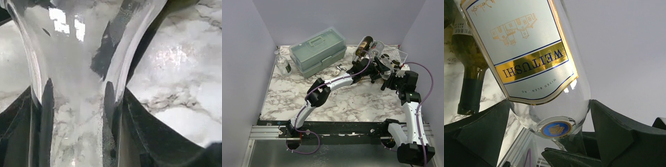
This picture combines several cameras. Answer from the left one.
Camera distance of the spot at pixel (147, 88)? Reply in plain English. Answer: The depth of the spot at pixel (147, 88) is 12.8 inches.
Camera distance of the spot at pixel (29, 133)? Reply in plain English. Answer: The depth of the spot at pixel (29, 133) is 4.2 inches.
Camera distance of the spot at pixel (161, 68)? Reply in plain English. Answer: The depth of the spot at pixel (161, 68) is 12.8 inches.
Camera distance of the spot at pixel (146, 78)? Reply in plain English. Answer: The depth of the spot at pixel (146, 78) is 12.8 inches.
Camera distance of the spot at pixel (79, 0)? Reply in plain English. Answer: The depth of the spot at pixel (79, 0) is 4.4 inches.
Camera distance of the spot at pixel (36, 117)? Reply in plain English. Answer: The depth of the spot at pixel (36, 117) is 4.6 inches.
